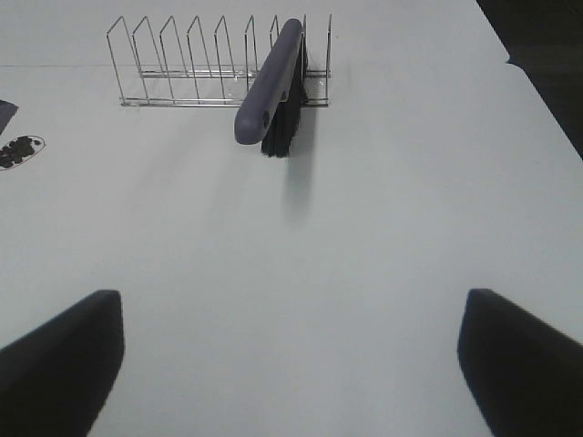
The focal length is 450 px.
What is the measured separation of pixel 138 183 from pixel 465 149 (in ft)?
1.33

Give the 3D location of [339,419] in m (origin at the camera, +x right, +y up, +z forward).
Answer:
(0.036, -0.165, 0.353)

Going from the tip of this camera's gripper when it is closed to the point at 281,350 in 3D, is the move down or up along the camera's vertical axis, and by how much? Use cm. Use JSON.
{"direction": "down", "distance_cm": 9.5}

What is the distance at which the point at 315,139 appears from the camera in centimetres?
60.3

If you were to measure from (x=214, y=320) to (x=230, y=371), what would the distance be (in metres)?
0.05

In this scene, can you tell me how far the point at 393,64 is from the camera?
73.8cm

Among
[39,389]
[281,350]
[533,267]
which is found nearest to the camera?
[39,389]

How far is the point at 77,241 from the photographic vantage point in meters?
0.49

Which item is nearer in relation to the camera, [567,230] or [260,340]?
[260,340]

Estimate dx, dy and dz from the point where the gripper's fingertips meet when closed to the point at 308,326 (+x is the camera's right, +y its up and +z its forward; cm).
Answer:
(1.4, -7.9, 28.9)

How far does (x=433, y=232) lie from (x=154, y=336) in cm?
29.5

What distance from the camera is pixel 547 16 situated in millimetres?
2683

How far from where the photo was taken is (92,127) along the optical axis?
632 mm

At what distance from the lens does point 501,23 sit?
263.5cm

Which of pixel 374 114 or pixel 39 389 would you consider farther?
pixel 374 114

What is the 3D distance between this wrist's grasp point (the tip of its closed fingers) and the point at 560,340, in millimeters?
61

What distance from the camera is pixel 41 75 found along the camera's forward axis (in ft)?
2.41

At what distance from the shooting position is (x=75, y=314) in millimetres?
100

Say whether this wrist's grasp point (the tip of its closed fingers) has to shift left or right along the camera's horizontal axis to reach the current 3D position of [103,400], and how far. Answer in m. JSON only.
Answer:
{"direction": "left", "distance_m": 0.045}

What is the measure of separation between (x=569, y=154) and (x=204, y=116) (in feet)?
1.57

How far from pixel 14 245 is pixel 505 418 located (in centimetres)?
51.3

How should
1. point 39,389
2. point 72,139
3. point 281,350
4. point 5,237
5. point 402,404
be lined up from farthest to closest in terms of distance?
point 72,139, point 5,237, point 281,350, point 402,404, point 39,389

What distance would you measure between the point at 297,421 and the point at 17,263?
32.3 centimetres

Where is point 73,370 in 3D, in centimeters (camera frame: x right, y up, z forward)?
(-4.5, -3.4, 9.4)

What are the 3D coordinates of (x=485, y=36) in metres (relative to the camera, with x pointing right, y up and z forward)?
(0.332, 0.288, 0.792)

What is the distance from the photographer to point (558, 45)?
2.42m

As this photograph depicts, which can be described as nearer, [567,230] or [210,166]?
[567,230]
